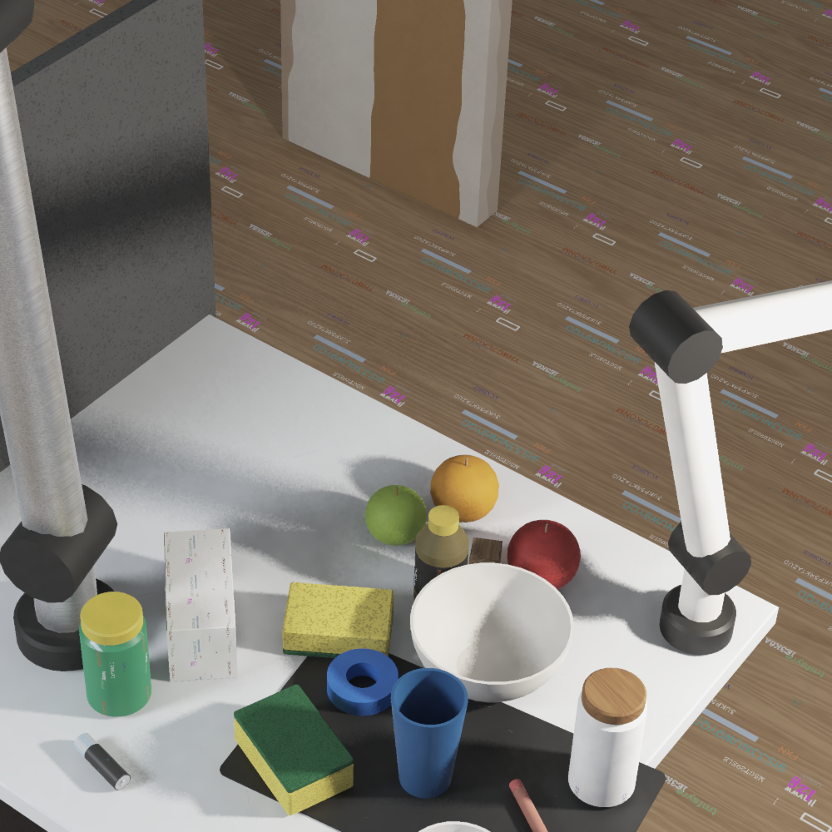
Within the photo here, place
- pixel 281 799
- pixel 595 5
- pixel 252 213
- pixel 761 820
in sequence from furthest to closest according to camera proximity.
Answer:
pixel 595 5 → pixel 252 213 → pixel 761 820 → pixel 281 799

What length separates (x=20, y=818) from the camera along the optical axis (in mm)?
2566

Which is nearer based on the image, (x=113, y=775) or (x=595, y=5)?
(x=113, y=775)

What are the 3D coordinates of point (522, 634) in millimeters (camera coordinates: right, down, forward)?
(105, 216, 2053)

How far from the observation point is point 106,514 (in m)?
1.97

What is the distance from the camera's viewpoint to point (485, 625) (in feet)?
6.77

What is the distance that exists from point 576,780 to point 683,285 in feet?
6.21

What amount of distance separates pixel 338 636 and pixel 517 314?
165.6 cm

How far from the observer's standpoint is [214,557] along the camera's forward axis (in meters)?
2.04

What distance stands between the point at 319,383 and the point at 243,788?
22.69 inches

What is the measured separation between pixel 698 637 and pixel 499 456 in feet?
4.31

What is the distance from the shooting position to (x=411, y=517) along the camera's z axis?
2124 millimetres

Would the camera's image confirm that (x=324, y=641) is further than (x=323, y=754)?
Yes

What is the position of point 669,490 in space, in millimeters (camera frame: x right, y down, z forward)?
(402, 118, 3287)

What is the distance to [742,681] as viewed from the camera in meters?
2.99

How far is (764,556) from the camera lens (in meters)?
3.19

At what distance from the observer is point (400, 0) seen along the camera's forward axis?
3.60m
